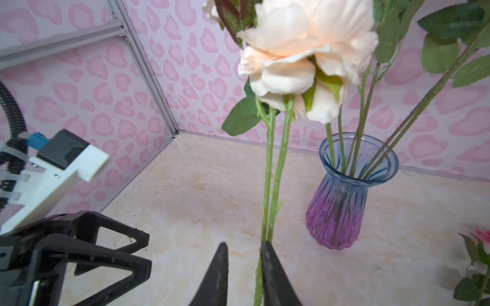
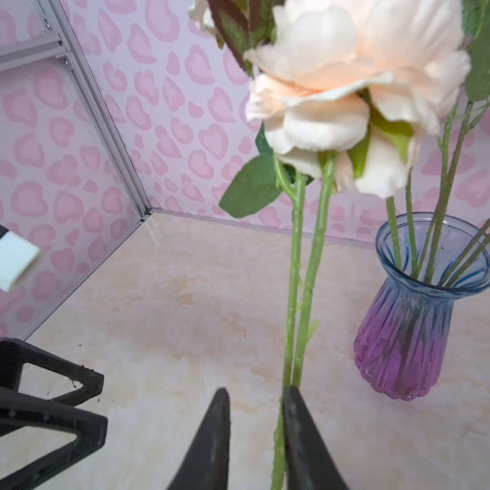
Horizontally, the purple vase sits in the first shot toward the right.
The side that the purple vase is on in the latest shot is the right.
